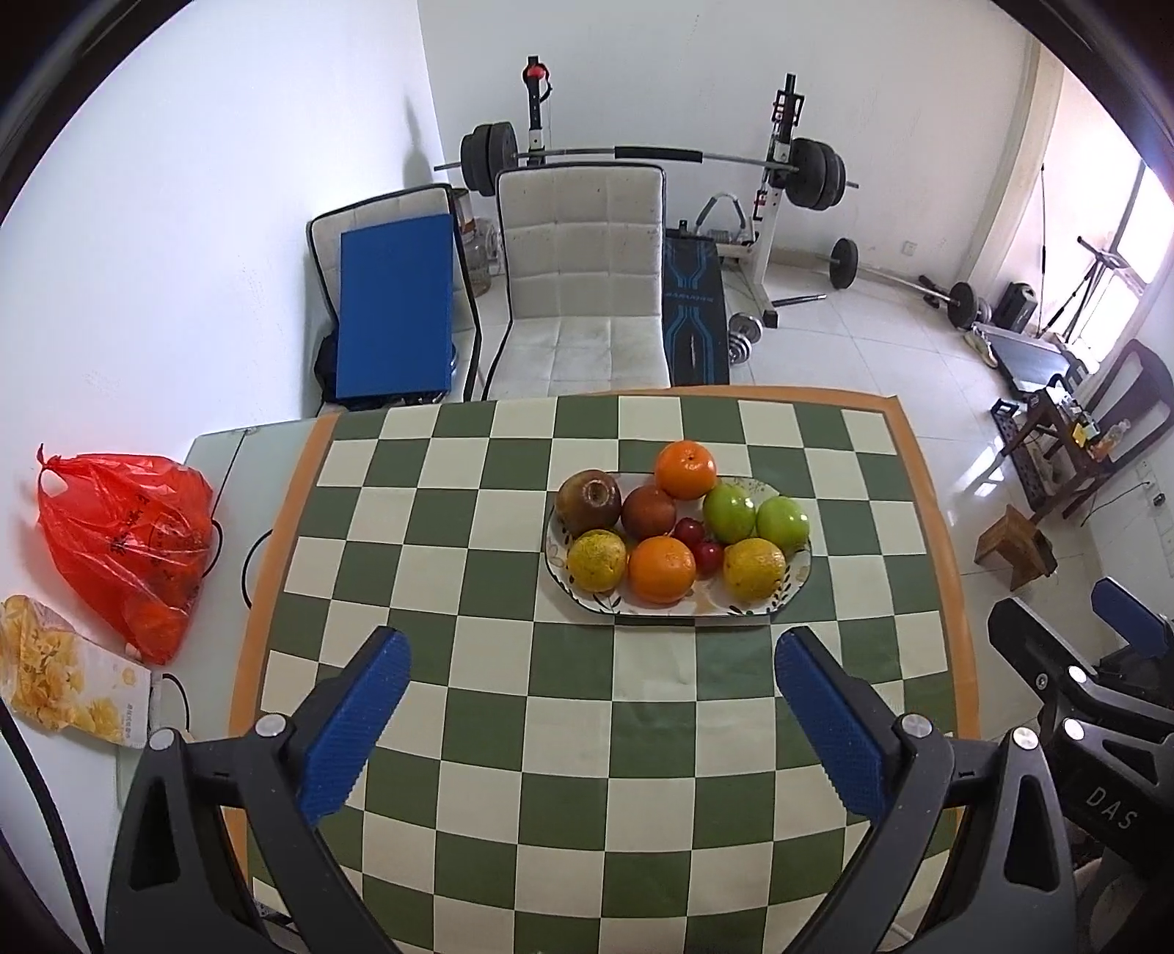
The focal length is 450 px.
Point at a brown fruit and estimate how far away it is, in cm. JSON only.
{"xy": [650, 511], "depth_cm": 43.3}
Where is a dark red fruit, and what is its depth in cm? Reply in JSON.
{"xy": [690, 531], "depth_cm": 44.8}
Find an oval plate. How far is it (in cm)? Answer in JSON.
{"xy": [706, 597], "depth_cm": 43.3}
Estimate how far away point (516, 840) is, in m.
0.324
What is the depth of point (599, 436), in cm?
55.1
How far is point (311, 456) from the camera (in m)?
0.555
